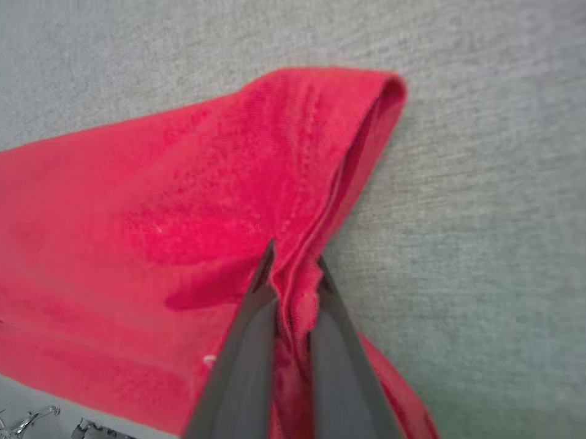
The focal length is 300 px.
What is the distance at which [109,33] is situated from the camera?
0.429 feet

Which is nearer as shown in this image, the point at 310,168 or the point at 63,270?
the point at 310,168

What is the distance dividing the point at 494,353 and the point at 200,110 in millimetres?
119

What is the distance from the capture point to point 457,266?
83 mm

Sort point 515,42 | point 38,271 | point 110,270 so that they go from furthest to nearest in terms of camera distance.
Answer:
1. point 38,271
2. point 110,270
3. point 515,42

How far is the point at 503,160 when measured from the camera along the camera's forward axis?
0.077 m

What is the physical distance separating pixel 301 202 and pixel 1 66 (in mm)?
230

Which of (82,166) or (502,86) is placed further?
(82,166)

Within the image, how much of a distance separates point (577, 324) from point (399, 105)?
2.76 inches

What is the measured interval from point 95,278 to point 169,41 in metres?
0.106

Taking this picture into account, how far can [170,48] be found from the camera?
0.382 feet

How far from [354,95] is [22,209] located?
0.195m

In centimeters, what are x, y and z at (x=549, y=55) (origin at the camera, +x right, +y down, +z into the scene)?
(6.2, -4.0, 7.2)

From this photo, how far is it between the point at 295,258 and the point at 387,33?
7.0 cm

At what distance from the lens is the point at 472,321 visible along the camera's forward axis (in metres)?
0.083

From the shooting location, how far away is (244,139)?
0.096m

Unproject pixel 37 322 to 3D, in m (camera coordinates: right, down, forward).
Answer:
(-0.147, 0.059, 0.161)

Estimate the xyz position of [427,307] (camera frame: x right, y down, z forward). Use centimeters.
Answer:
(3.8, 2.5, 8.7)

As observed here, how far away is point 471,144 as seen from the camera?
0.079 meters

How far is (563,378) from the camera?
2.97 inches

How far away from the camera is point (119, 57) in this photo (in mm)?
128

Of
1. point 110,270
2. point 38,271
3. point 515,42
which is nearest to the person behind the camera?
point 515,42
